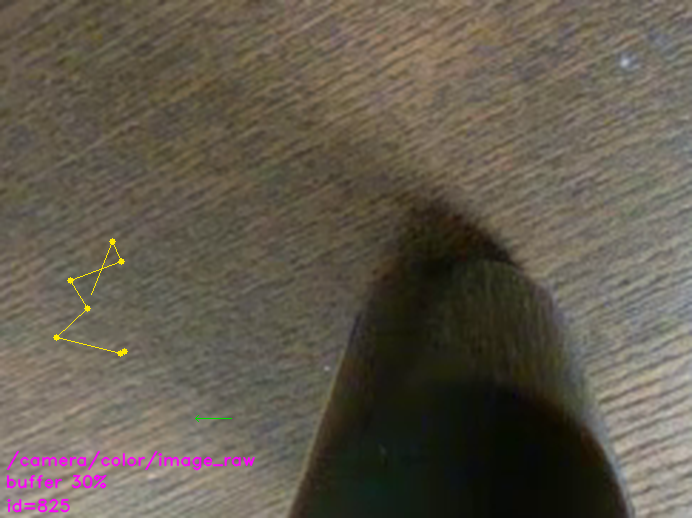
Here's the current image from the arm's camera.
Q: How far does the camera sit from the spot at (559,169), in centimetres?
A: 12.8
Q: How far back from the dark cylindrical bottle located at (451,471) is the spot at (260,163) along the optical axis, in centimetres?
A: 5.0
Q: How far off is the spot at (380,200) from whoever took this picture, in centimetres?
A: 13.3
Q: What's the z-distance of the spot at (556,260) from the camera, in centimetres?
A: 13.2
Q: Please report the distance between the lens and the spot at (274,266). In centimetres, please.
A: 13.8
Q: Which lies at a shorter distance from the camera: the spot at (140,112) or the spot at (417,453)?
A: spot at (417,453)
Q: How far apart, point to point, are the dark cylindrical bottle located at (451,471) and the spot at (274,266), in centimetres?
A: 6.1
